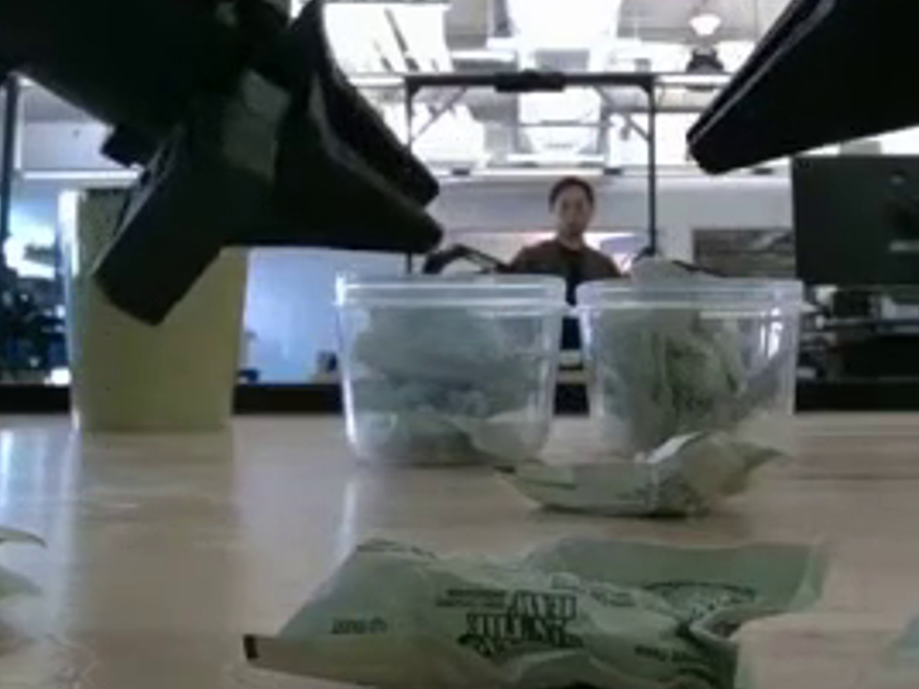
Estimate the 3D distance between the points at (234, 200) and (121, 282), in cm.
3.7
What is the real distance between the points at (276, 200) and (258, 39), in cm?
6.0
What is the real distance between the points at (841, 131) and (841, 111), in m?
0.006
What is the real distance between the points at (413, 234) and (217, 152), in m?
0.116
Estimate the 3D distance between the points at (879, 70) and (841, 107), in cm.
1.4
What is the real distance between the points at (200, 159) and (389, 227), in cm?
10.9
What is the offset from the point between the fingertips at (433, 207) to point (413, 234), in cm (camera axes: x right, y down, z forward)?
-0.5, 0.9, -1.5
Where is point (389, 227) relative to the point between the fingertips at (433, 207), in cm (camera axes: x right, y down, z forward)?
-1.2, 0.7, -2.1
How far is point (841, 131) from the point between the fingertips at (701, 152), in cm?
4.4
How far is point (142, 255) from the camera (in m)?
0.273
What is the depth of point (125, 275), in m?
0.276
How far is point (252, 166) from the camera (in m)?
0.265
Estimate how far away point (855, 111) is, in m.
0.309
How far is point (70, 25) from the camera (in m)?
0.306
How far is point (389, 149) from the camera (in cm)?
38.6
